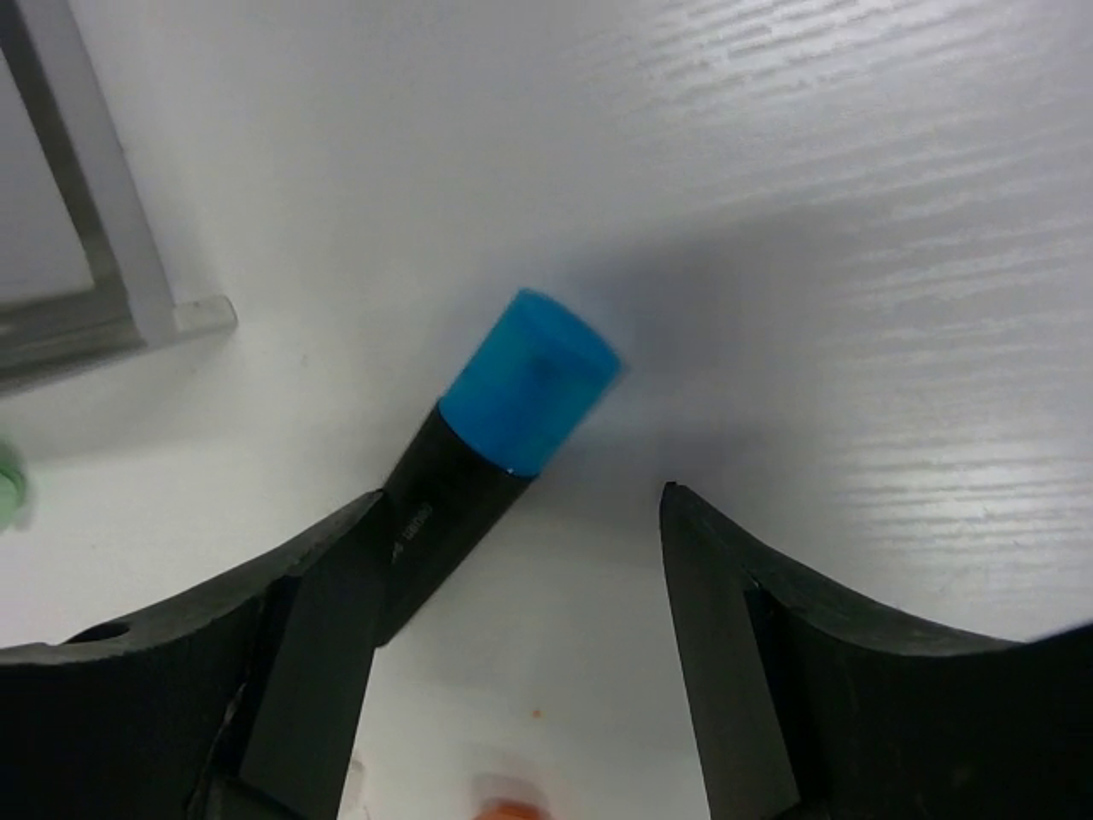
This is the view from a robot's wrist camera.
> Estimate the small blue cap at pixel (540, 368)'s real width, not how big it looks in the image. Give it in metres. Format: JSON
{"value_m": 0.035}
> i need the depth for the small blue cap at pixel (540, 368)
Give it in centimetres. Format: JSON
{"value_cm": 13.1}
